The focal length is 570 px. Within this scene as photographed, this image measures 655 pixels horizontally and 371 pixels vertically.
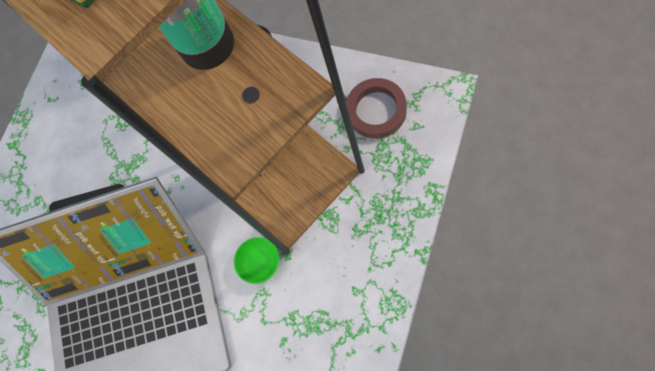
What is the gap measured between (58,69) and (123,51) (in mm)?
910

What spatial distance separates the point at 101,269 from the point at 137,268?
0.060m

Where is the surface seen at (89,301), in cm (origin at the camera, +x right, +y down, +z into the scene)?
(-42.5, 20.8, 102.8)

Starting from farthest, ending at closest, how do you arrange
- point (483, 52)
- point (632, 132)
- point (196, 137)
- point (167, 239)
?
1. point (483, 52)
2. point (632, 132)
3. point (167, 239)
4. point (196, 137)

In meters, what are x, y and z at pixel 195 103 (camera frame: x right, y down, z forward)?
(-0.173, -0.108, 0.752)

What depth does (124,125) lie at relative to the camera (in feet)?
3.740

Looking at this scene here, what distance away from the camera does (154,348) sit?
0.987m

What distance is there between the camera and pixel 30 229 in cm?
92.2

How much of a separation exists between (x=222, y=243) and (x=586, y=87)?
132.1 cm

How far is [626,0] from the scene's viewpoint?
6.114 ft

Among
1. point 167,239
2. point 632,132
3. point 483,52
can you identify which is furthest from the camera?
point 483,52

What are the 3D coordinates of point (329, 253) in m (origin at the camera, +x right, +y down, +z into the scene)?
(0.003, 0.119, 1.002)

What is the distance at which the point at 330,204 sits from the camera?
102.6cm

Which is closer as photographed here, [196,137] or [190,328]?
[196,137]

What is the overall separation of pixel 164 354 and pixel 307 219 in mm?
336

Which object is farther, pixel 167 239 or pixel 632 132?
pixel 632 132

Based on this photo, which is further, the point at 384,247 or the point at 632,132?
the point at 632,132

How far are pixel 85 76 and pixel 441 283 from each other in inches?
56.14

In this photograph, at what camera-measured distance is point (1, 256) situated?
949 millimetres

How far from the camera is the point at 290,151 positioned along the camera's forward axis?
1.059 m

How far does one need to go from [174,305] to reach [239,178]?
0.398m

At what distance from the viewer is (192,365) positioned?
3.178 feet

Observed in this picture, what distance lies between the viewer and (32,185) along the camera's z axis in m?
1.131
